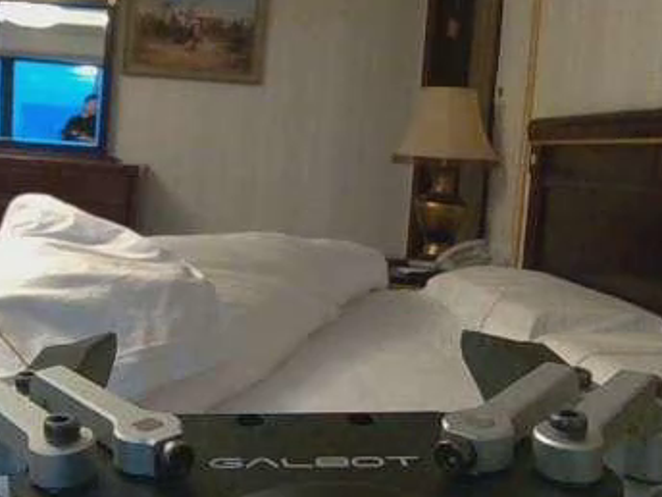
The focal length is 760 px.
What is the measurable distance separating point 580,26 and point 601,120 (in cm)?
45.1

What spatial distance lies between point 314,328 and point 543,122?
1322 millimetres

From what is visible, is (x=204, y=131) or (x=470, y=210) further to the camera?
(x=204, y=131)

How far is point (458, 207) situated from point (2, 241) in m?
2.26

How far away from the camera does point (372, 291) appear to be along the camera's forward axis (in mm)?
2527

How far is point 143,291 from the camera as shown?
3.616 ft

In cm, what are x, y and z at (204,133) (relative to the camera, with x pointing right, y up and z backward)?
(-72.7, 66.2, -429.3)

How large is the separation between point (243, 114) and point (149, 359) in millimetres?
3423

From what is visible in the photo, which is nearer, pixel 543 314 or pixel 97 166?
pixel 543 314

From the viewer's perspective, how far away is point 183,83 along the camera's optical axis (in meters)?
4.24

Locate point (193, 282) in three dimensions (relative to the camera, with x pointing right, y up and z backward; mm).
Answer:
(-217, -52, -1191)

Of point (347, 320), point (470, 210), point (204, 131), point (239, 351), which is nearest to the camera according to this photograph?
point (239, 351)

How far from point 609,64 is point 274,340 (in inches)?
59.02

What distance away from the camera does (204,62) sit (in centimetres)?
424.0

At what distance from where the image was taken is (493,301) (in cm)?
209.8

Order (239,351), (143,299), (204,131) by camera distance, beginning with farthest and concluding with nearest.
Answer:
(204,131) > (239,351) > (143,299)

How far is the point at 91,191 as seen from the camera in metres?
3.75

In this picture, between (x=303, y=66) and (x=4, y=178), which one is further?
(x=303, y=66)

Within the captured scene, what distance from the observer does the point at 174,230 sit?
430.1cm

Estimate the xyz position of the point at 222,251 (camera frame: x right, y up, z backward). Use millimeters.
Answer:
(-234, -4, -1623)

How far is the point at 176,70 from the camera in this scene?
421.7 cm

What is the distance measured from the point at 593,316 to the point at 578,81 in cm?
98.8

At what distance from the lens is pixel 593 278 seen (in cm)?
236.2
